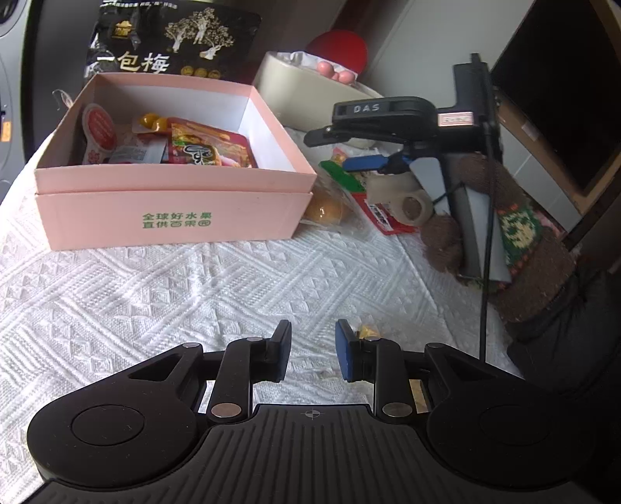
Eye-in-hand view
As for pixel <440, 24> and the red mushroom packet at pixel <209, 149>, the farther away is pixel <440, 24>.
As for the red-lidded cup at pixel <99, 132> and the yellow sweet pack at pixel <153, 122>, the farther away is the yellow sweet pack.
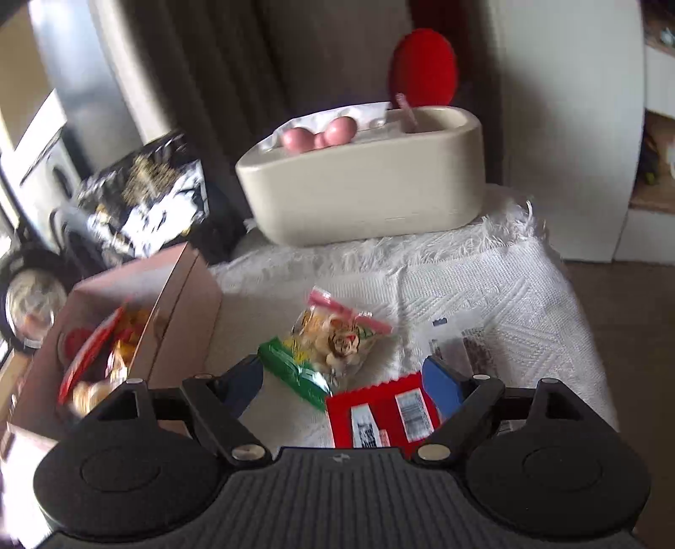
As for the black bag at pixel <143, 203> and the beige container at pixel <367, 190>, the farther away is the black bag.
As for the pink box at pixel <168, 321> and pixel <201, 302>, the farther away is pixel <201, 302>.
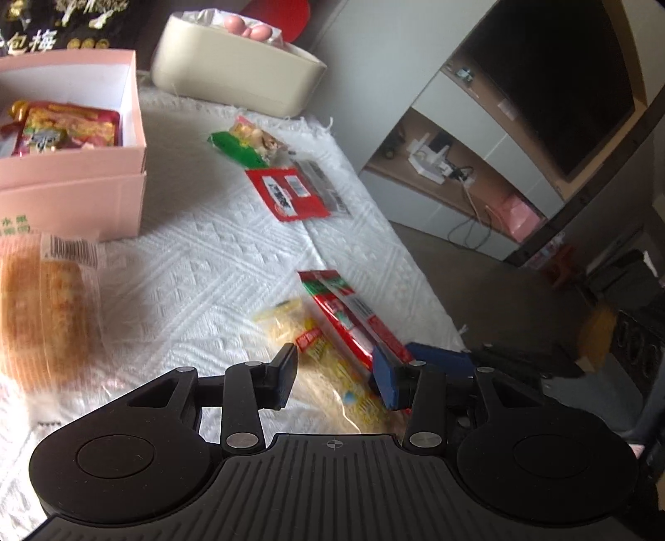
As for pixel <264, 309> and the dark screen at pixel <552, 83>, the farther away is the dark screen at pixel <552, 83>.
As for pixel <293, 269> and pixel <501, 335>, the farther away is pixel <501, 335>.
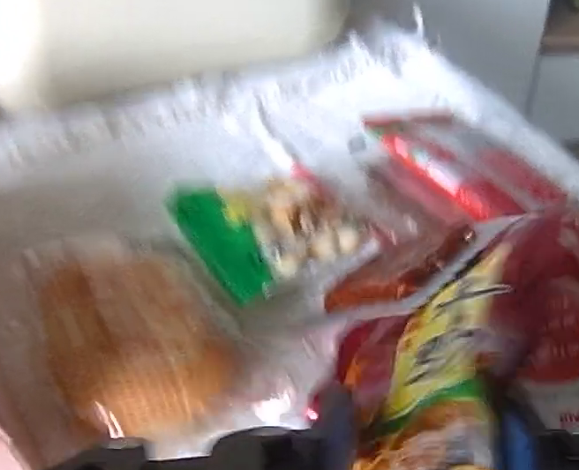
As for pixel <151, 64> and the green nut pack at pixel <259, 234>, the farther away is pixel <151, 64>.
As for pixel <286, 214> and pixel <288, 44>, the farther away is pixel <288, 44>.
